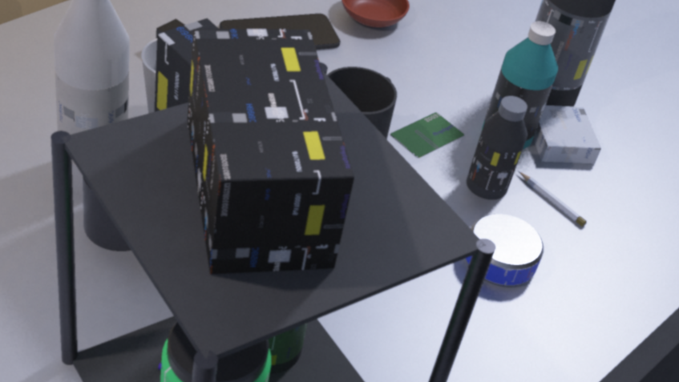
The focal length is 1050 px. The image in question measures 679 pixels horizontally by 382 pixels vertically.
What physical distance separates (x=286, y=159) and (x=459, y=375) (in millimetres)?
450

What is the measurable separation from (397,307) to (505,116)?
0.258 meters

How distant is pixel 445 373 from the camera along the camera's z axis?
0.899 meters

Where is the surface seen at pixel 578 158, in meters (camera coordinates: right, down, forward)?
(0.304, -0.042, 1.338)

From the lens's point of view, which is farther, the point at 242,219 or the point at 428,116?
the point at 428,116

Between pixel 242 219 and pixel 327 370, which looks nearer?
pixel 242 219

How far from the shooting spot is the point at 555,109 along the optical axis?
4.512 feet

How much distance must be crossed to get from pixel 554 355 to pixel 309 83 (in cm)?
49.1

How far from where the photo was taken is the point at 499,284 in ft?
3.831

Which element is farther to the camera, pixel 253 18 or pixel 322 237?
pixel 253 18

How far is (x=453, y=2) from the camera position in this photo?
5.183ft

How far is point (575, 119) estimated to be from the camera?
1366 millimetres

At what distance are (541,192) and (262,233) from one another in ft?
2.104

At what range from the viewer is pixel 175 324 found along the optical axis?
0.858m

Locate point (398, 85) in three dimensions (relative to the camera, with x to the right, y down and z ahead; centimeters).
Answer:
(8.0, -14.2, 140.8)

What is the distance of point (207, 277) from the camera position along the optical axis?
0.736 m

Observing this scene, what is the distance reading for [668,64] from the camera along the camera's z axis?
5.066 feet

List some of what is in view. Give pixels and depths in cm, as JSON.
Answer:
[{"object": "bottle", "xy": [499, 150], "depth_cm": 121.6}, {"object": "can", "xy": [511, 248], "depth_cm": 116.2}, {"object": "bowl", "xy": [375, 6], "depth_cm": 153.1}]
